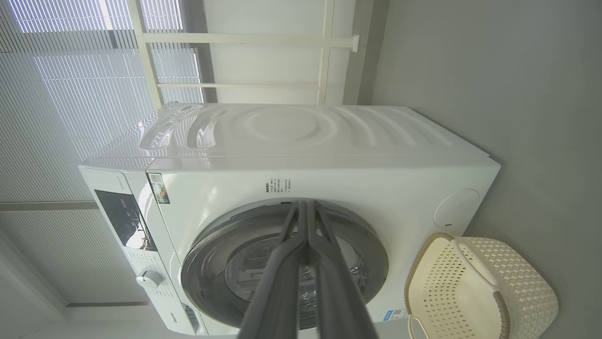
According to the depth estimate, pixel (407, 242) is 0.6m from the camera.
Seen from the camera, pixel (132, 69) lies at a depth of 1.3m.
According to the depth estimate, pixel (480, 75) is 0.6m from the camera.
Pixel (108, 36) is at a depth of 1.2m.
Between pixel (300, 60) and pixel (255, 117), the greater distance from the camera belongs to pixel (300, 60).
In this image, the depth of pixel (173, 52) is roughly 1.2m.
